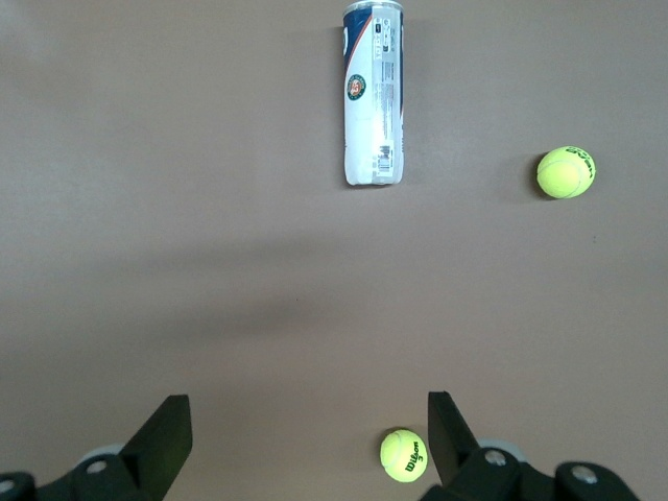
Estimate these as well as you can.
Estimate the camera's range to pixel <177, 18>. Roughly is fine.
Roughly 53 centimetres from the viewpoint.

Estimate the camera's range to pixel <187, 29>. Roughly is fine.
Roughly 53 centimetres from the viewpoint.

Estimate the camera's range to pixel <423, 418>. Roughly is fine.
Roughly 61 centimetres from the viewpoint.

Estimate the camera's range to pixel <268, 359>. Roughly is fine.
Roughly 60 centimetres from the viewpoint.

Estimate the camera's range to pixel <643, 407>. Roughly is fine.
Roughly 60 centimetres from the viewpoint.

Estimate the camera's range to pixel <582, 320>. Roughly is fine.
Roughly 58 centimetres from the viewpoint.

